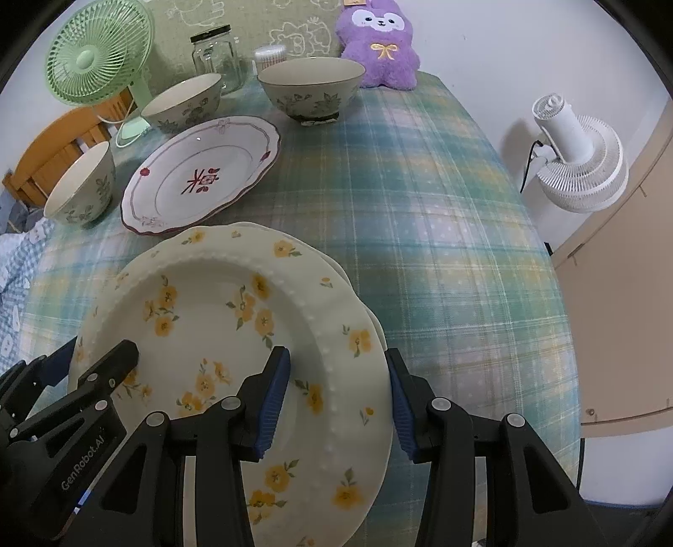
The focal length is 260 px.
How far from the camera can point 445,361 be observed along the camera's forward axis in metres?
0.159

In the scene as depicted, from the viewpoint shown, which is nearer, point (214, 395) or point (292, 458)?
point (292, 458)

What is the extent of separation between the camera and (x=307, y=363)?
113 mm

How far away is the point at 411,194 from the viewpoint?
0.726ft

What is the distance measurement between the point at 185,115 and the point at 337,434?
354mm

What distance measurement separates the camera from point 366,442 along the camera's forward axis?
0.284 feet

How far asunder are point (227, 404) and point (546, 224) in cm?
129.1

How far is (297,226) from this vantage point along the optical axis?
0.673 feet

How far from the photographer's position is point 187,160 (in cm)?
24.2

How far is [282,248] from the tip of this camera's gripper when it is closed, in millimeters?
65

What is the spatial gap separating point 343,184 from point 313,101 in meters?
0.103

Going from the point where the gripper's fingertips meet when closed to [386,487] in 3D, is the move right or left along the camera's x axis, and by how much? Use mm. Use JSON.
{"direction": "right", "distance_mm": 32}

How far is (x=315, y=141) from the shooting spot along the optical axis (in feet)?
0.841

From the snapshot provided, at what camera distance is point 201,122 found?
25.9 centimetres

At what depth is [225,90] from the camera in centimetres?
33.4

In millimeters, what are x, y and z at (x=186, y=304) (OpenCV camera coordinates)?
(-92, 10, 143)

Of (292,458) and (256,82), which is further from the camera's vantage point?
(256,82)

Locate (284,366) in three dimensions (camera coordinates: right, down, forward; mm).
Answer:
(-22, 34, 106)

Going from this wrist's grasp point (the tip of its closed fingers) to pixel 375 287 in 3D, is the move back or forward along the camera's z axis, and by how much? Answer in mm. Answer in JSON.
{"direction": "forward", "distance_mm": 53}

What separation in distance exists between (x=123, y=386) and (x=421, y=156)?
1.109ft

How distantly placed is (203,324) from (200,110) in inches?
10.95

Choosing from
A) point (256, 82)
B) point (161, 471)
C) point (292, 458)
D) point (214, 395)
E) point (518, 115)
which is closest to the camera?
point (161, 471)

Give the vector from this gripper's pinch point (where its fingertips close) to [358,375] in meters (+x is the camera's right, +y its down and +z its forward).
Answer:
(0.009, -0.001, -0.029)

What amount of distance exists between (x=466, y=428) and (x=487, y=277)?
159mm

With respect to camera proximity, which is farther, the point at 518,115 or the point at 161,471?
the point at 518,115

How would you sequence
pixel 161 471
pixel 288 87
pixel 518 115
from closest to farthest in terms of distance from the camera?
pixel 161 471, pixel 288 87, pixel 518 115

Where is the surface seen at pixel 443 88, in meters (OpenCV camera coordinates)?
(0.210, -0.383, 0.353)
